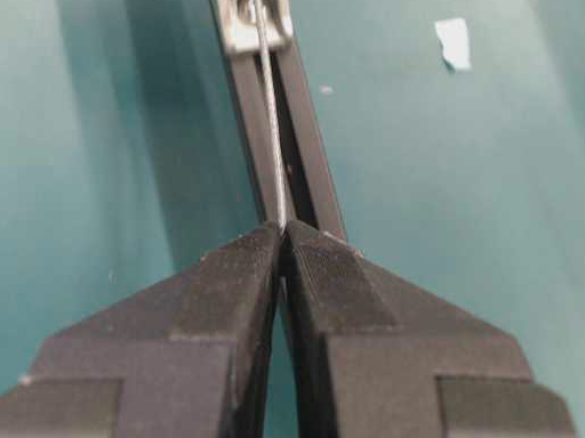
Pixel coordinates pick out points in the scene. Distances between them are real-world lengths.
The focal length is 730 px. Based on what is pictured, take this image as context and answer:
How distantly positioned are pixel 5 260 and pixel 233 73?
0.295 ft

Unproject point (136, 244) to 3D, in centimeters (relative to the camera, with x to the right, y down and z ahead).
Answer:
(-4.8, 0.8, 22.1)

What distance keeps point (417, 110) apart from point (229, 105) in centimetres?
6.1

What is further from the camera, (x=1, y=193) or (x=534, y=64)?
(x=534, y=64)

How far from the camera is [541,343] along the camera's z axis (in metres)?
0.11

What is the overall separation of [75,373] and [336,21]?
202mm

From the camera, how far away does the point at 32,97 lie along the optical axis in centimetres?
22.9

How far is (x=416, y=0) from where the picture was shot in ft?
0.82

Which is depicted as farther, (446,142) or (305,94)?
(446,142)

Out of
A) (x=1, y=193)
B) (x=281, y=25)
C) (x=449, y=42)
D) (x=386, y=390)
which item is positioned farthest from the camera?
(x=449, y=42)

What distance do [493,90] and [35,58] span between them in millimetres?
150

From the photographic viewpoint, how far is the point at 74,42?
235 mm

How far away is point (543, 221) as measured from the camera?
0.23 metres

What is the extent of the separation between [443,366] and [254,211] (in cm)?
16.5

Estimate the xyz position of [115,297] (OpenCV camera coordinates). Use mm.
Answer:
(-53, 23, 216)

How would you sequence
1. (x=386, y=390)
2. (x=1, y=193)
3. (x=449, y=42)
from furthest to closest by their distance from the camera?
1. (x=449, y=42)
2. (x=1, y=193)
3. (x=386, y=390)

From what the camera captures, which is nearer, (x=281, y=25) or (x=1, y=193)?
(x=281, y=25)

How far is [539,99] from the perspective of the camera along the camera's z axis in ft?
0.80

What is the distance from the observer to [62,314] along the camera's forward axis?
13.7 centimetres

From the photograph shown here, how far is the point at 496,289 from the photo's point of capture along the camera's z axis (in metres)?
0.12

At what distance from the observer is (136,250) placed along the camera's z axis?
0.723 feet

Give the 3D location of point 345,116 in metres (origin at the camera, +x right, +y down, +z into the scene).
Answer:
(0.017, -0.033, 0.237)

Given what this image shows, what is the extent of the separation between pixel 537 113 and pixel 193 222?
4.65 inches
